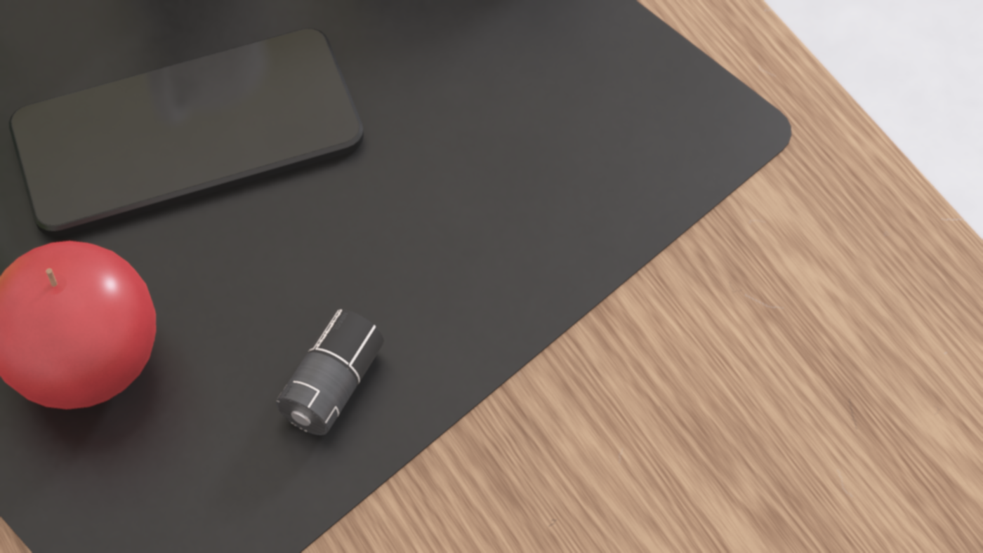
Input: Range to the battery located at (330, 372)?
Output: 789 mm from the camera.
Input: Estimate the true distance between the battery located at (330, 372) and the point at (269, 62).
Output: Looks like 189 mm.
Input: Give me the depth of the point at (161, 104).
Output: Looks like 888 mm.
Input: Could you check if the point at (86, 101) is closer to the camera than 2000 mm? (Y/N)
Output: Y
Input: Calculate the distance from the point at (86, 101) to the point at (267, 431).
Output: Best guess: 201 mm.
